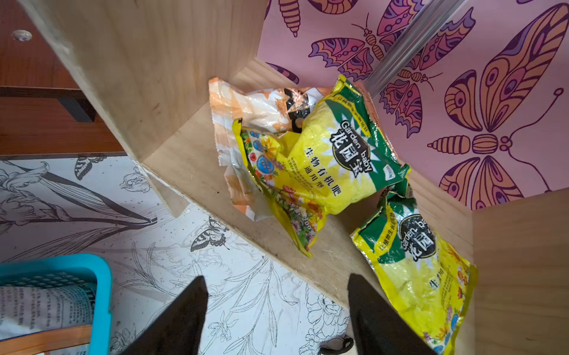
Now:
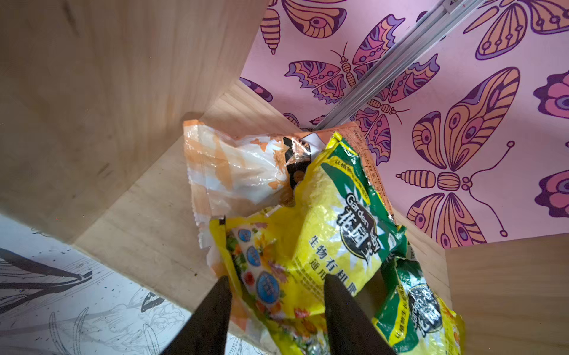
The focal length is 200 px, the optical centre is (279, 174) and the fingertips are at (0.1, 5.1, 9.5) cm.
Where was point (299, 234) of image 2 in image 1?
[295, 142]
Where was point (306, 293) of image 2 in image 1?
[297, 183]
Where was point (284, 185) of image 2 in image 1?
[286, 127]
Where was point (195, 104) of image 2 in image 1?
[217, 70]
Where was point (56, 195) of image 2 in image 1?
[132, 114]
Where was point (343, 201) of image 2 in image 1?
[338, 125]
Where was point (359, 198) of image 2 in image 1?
[356, 128]
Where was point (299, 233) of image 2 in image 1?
[295, 142]
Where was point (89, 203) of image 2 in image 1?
[149, 132]
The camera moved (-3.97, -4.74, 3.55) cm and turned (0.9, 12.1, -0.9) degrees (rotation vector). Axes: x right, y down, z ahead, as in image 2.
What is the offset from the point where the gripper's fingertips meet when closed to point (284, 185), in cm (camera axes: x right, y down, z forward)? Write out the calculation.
In image 1: (286, 127)
Lens distortion: small, but non-square pixels can throw off triangulation
Depth by eye ≈ 15.9 cm
Right of the camera = (x - centre x) × depth / focal length = (284 - 279) × 15.9 / 200 = 0.4 cm
Down from the camera = (y - centre y) × depth / focal length = (185 - 174) × 15.9 / 200 = 0.9 cm
From the fingertips = (right, down, depth) - fingertips = (0.4, 0.9, 15.9) - (0.1, 5.1, 9.5) = (0.3, -4.2, 6.4) cm
Would the fingertips close on that exact spot? no
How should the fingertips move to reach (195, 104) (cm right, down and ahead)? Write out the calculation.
In image 1: (217, 70)
Lens distortion: small, but non-square pixels can throw off triangulation
Depth by eye ≈ 15.5 cm
Right of the camera ≈ -6.5 cm
Down from the camera ≈ -5.0 cm
From the fingertips = (right, down, depth) - fingertips = (-6.5, -5.0, 15.5) - (0.1, 5.1, 9.5) = (-6.6, -10.1, 6.0) cm
Would the fingertips close on that exact spot? no
